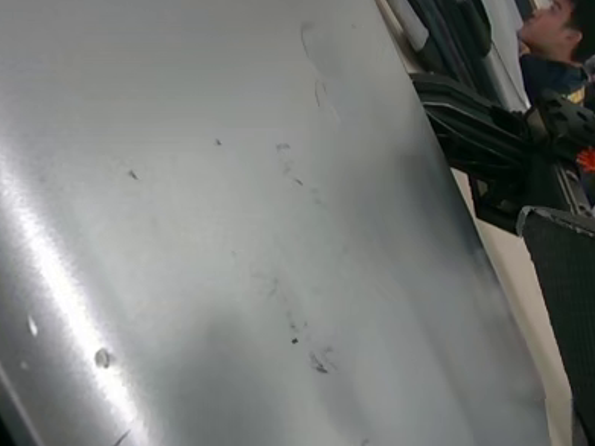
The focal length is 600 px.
**What depth would a depth sensor at the camera report for pixel (108, 181)?
A) 131 mm B) 76 mm**
B) 76 mm

**Please determine how far apart pixel (183, 321) and pixel (531, 111) are.
A) 235 mm B) 125 mm**
A) 235 mm

**Can you tell me which is farther away, pixel (128, 376) or pixel (531, 111)?
A) pixel (531, 111) B) pixel (128, 376)**
A) pixel (531, 111)

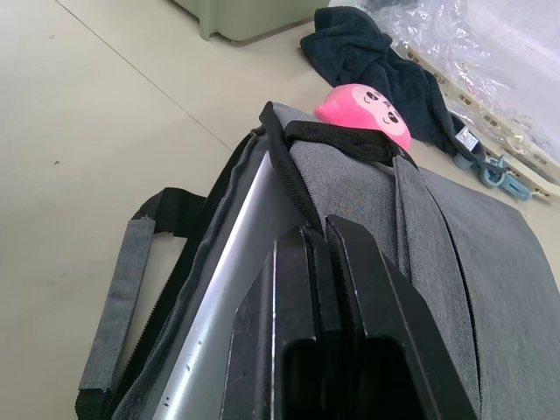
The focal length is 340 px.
**What depth would a depth sensor at the camera report for pixel (469, 174)?
A) 226 mm B) 425 mm C) 799 mm D) 1503 mm**
B) 425 mm

**Please determine how far apart pixel (111, 260) and pixel (375, 30) are.
A) 412 mm B) 743 mm**
A) 412 mm

**Can you tell me which is farther away, pixel (166, 220) or pixel (282, 137)?
A) pixel (282, 137) B) pixel (166, 220)**
B) pixel (166, 220)

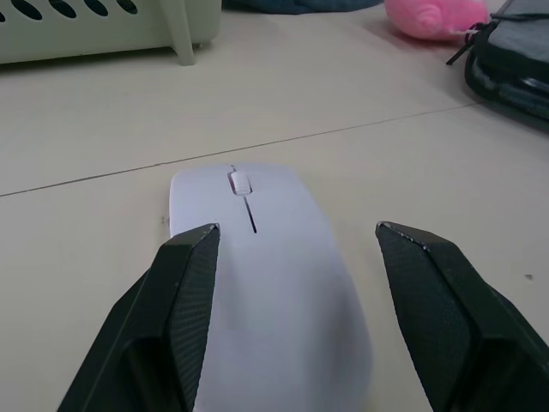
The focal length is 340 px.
**What depth would a depth sensor at the camera report for pixel (229, 214)?
A) 62 mm B) 120 mm C) 32 mm**
B) 120 mm

**Please determine how far apart pixel (172, 311) and pixel (199, 343) are.**
18 mm

**Can you tell me which is farther away, pixel (172, 311) or pixel (84, 184)?
A) pixel (172, 311) B) pixel (84, 184)**
B) pixel (84, 184)

